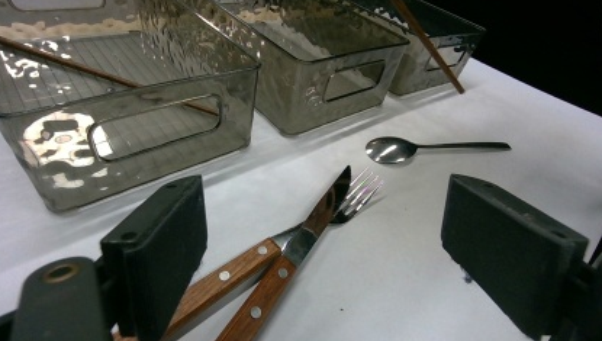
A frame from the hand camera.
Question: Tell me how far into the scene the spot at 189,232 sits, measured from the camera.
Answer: about 8.4 centimeters

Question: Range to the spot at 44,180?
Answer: about 17.4 centimeters

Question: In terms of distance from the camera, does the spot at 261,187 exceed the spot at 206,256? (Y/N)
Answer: Y

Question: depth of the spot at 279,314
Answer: about 17.6 centimeters

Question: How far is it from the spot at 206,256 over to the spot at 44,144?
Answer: about 10.6 centimeters

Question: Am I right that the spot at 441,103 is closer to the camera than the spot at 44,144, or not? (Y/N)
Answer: N

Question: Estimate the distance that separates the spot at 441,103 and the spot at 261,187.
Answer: about 28.7 centimeters

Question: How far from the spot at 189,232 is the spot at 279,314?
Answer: about 11.4 centimeters

